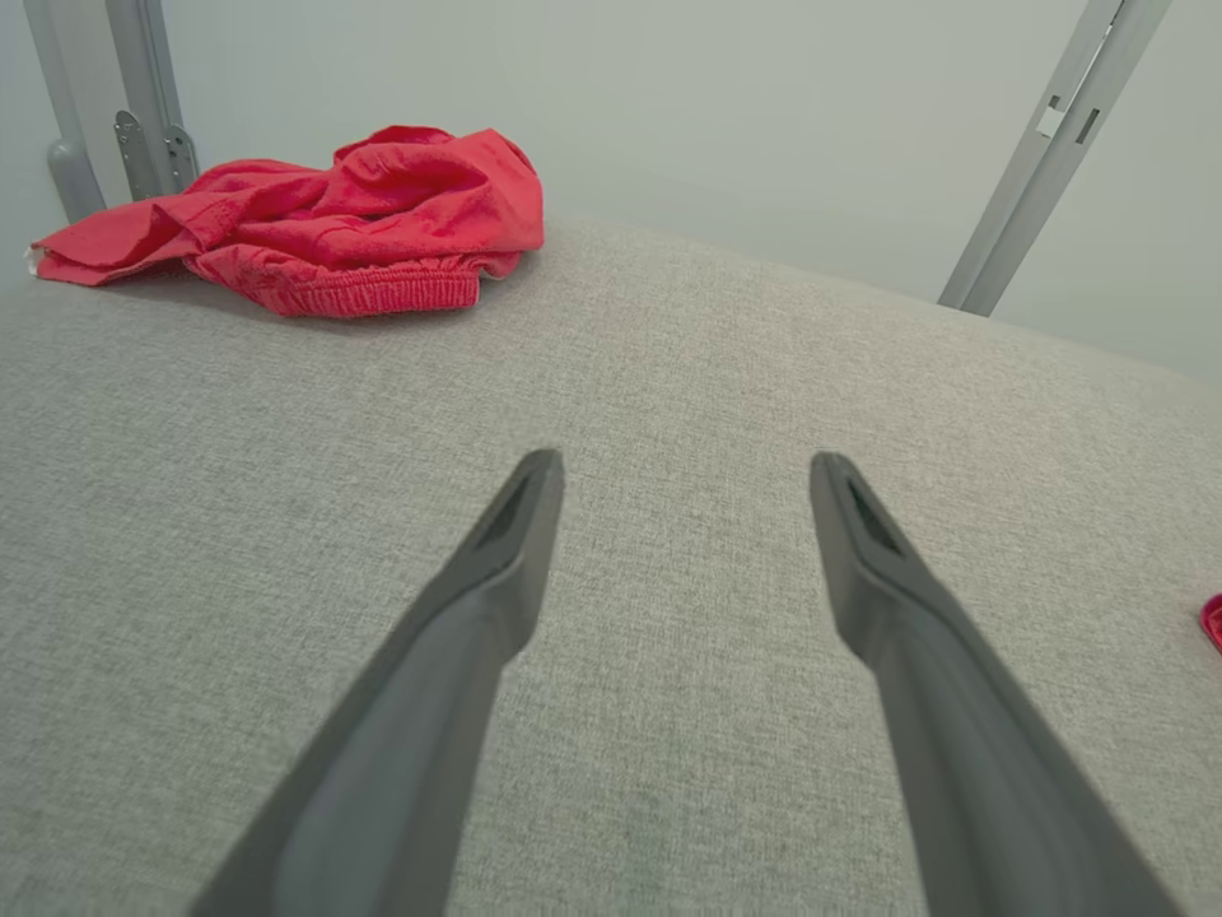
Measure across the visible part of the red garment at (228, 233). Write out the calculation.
Actual size ≈ 25.0 cm
Edges: (39, 249), (541, 207)
Size in the image = √((541 - 39)² + (249 - 207)²) = 504 px
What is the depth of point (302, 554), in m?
0.190
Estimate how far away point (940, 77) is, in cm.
62.5
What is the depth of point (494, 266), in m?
0.302
